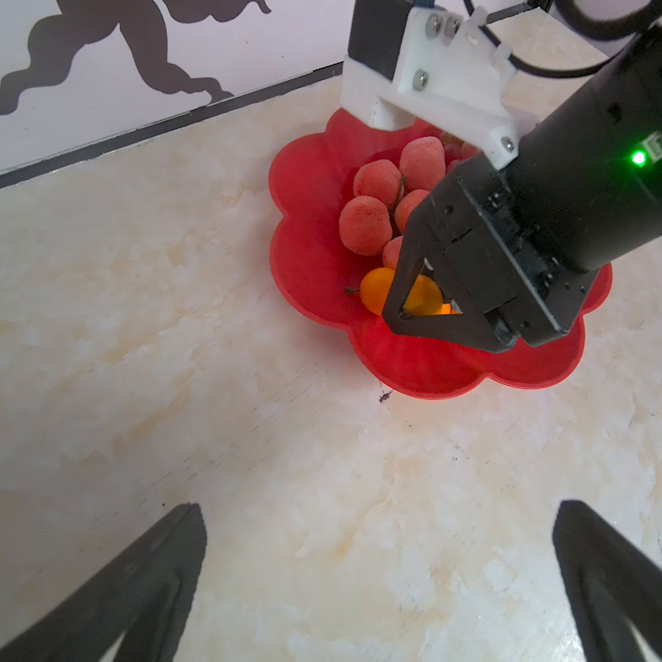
Query: Along the tool's pointing axis, how far past the tip is the red flower-shaped fruit bowl near x=315, y=189? Use a full sentence.
Result: The fingertips would come level with the red flower-shaped fruit bowl near x=315, y=189 after a forward move of 9 inches.
Query: Is the red flower-shaped fruit bowl near x=315, y=189 leftward or rightward of the gripper? Use a full sentence.
Result: The side of the gripper that the red flower-shaped fruit bowl near x=315, y=189 is on is the left.
Query: The red flower-shaped fruit bowl near x=315, y=189 - up or down from the gripper axis in the wrist image? Use a full sentence.
Result: To aim directly at the red flower-shaped fruit bowl near x=315, y=189, the end effector must shift, in its own camera frame, up.
